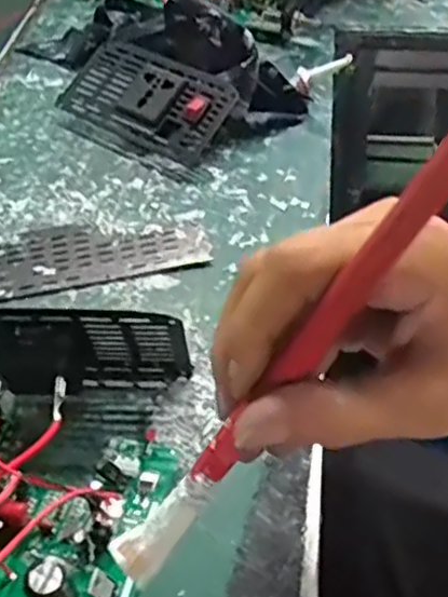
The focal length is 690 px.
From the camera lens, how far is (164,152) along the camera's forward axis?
49.1cm

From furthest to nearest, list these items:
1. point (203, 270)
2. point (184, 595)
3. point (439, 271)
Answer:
point (203, 270) → point (184, 595) → point (439, 271)

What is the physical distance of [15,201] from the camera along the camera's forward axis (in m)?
0.471

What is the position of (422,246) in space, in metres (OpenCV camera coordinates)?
(0.056, -0.015, 0.193)

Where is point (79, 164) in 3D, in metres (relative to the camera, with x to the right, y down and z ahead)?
(-0.103, -0.095, 0.497)

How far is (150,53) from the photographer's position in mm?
522

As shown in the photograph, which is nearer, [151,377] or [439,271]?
[439,271]

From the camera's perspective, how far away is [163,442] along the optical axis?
0.340m

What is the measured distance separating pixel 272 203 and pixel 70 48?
25.3 centimetres

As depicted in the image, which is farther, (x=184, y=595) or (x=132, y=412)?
(x=132, y=412)

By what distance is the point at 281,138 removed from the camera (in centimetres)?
51.2

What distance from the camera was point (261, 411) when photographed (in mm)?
196

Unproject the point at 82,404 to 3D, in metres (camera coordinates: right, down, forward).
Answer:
(-0.073, 0.055, 0.358)

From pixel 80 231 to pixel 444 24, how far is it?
390mm

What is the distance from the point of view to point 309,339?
0.200m

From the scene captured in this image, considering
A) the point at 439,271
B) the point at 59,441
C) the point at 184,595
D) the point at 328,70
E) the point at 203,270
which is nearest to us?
the point at 439,271

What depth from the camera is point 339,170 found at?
2.447 feet

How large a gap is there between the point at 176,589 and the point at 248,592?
0.102ft

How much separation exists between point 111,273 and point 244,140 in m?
0.159

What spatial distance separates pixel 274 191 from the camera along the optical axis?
1.548 feet

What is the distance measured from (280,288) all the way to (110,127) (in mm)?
354

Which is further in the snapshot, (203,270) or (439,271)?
(203,270)

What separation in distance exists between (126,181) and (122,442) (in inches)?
8.24
